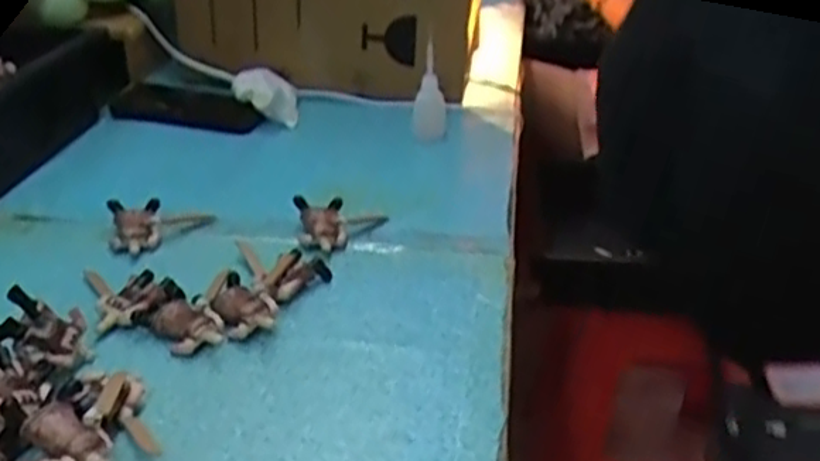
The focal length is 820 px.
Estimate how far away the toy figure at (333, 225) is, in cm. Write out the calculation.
Edges: (299, 215), (387, 218)
Real size ≈ 7.0 cm
Size in the image = √((387 - 299)² + (218 - 215)²) = 88 px
Distance = focal length · real size / size in the image = 820 · 7.0 / 88 = 65.2 cm
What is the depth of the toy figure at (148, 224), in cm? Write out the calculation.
Edges: (112, 220), (215, 216)
Real size ≈ 8.1 cm
Size in the image = √((215 - 112)² + (220 - 216)²) = 103 px
Distance = focal length · real size / size in the image = 820 · 8.1 / 103 = 64.5 cm
